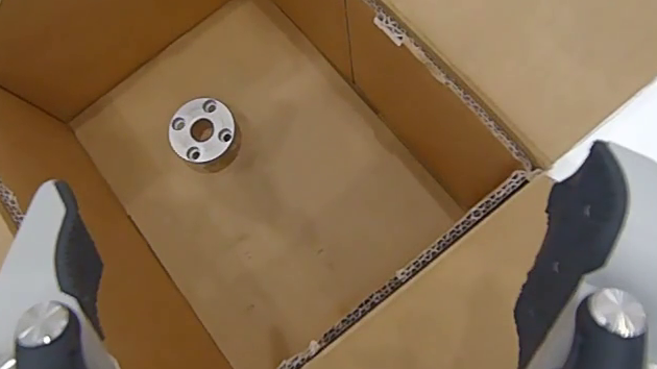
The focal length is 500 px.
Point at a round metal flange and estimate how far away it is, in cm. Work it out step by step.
Position in the image: (201, 130)
Edges: (179, 108), (231, 160)
Span in pixels = √((231 − 179)² + (160 − 108)²) = 74 px
Actual span ≈ 6.2 cm
Distance = focal length × actual span ÷ span in pixels = 500 × 6.2 ÷ 74 = 41.9 cm
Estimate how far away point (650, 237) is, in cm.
7.7
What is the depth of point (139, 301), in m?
0.323
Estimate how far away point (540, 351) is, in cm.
8.2
